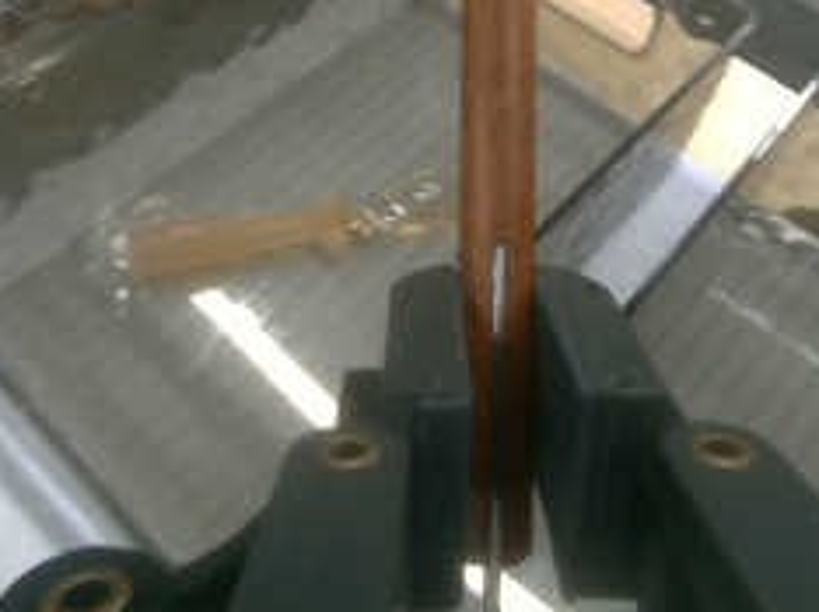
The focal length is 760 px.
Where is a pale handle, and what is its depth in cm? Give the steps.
Location: (176, 250)
Edge pixels: (131, 255), (352, 221)
Span in the image = sqrt((352 - 131)^2 + (255 - 221)^2) = 224 px
Physical span: about 8.0 cm
Depth = focal length * physical span / span in the image = 760 * 8.0 / 224 = 27.1 cm
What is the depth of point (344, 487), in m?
0.063
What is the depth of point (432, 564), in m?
0.074
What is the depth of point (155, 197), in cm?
30.2
